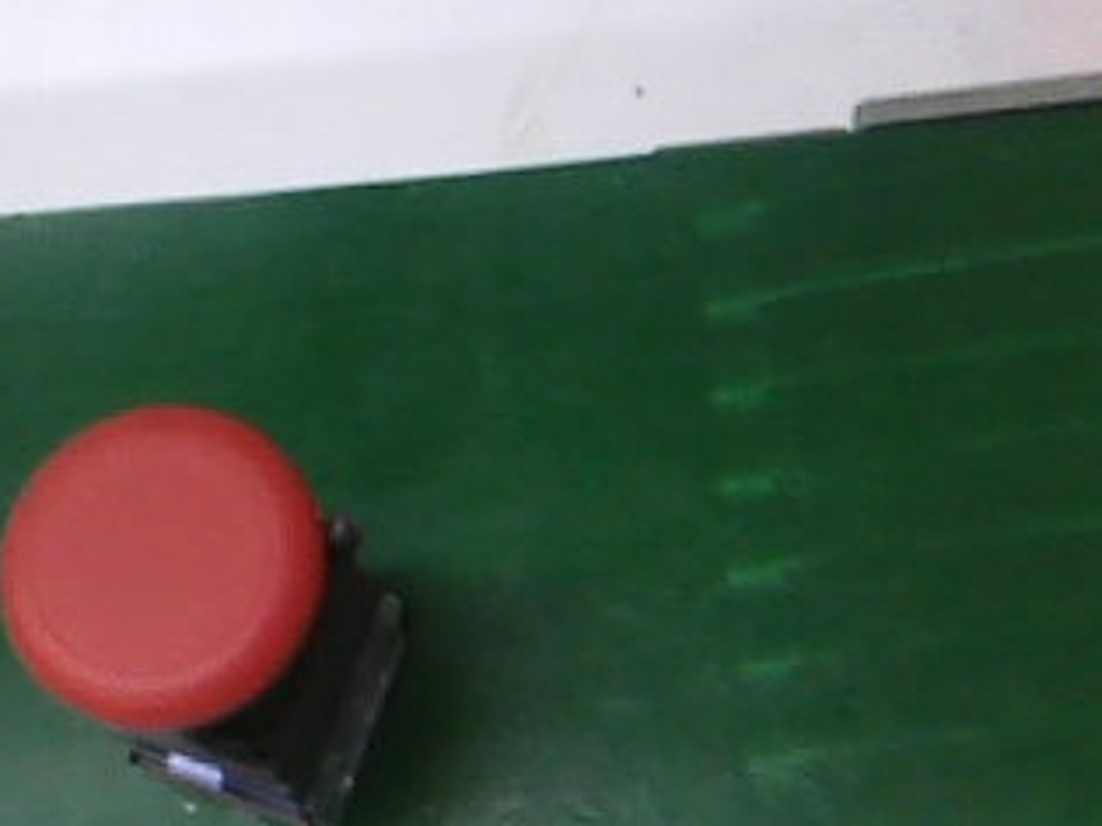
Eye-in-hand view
<question>Please work out how wide the red button is. Report lengths in centimeters.</question>
<answer>~3.8 cm</answer>
<question>How far away from the viewer does the red button sit in centimeters?</question>
<answer>~19.9 cm</answer>
